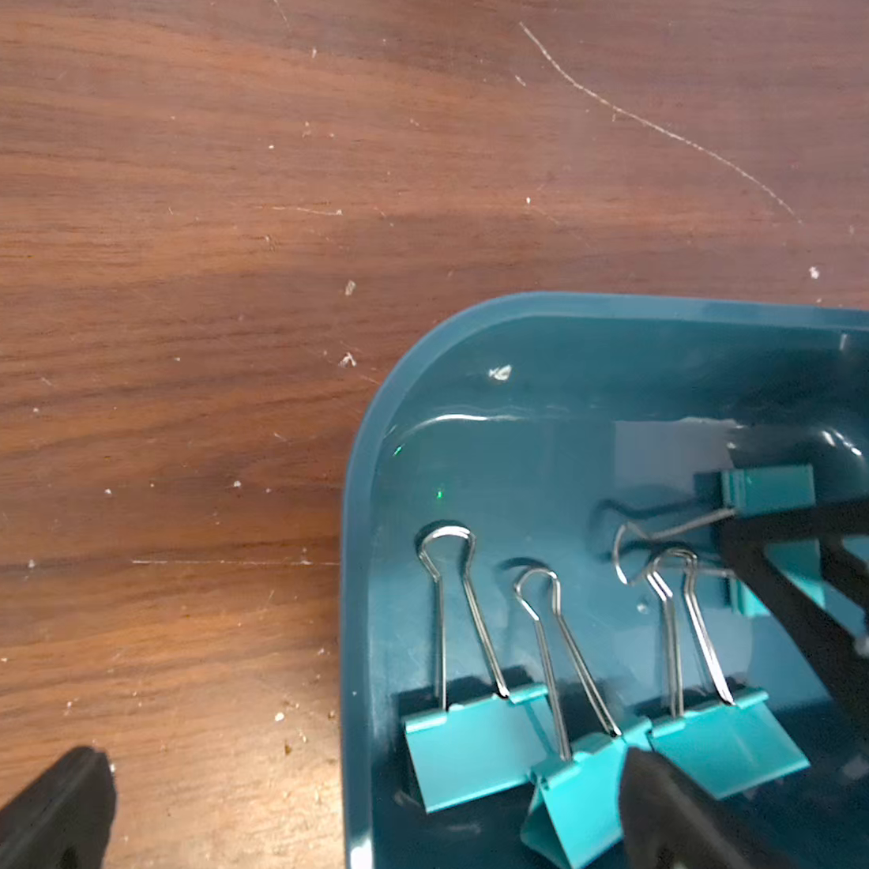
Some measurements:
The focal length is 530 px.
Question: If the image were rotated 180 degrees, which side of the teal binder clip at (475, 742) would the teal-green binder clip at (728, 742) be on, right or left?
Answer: left

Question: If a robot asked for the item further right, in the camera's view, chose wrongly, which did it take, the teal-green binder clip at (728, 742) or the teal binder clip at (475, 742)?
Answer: the teal binder clip

